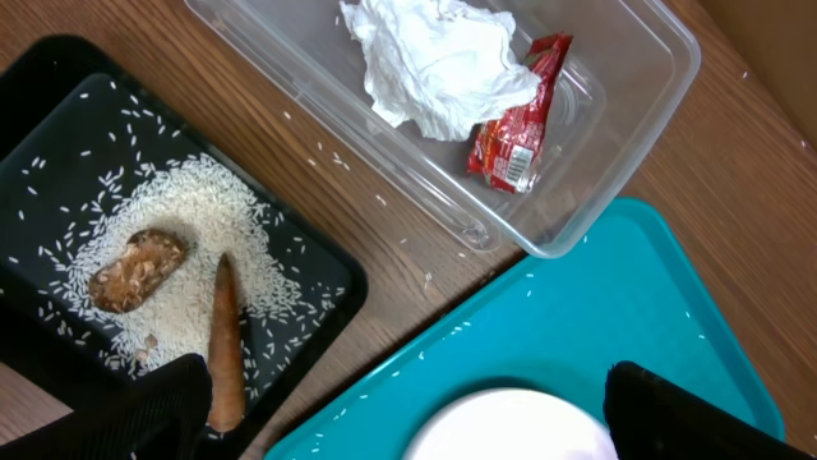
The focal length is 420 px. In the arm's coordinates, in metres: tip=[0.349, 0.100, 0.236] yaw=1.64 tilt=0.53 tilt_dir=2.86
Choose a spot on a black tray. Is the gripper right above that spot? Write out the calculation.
Black tray: pixel (55, 120)
Spot straight below the gripper: (348, 284)
Offset right in the picture ≈ -0.209 m
Offset up in the picture ≈ 0.117 m
Picture right, in the arm's axes = (cos(yaw), sin(yaw)) = (cos(1.64), sin(1.64)) = (-0.069, 0.998)
Picture up, in the arm's axes = (-sin(yaw), cos(yaw)) = (-0.998, -0.069)
Move = offset right × picture right + offset up × picture up = -0.209 × (-0.069, 0.998) + 0.117 × (-0.998, -0.069) = (-0.102, -0.217) m
Target = tip + move = (0.349, 0.100) + (-0.102, -0.217) = (0.247, -0.117) m
Distance to move = √((-0.102)² + (-0.217)²) = 0.240 m
Lined up (within 0.02 m)? 0.240 ≥ 0.02, so no
